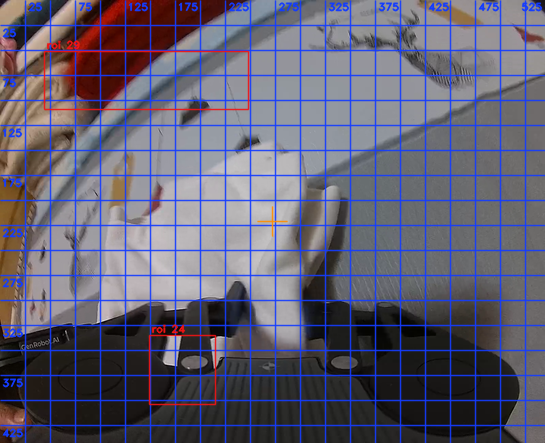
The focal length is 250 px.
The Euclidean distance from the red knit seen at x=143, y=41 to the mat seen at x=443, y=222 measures 76.9 cm.
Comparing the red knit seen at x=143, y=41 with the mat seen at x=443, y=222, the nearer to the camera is the mat.
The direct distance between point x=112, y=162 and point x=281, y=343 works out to 49.6 cm.
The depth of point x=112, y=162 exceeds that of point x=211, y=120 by 11.7 cm.
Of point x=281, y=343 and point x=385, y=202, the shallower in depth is point x=281, y=343.
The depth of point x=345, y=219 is 18.6 cm.
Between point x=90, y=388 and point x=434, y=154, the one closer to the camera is point x=90, y=388.
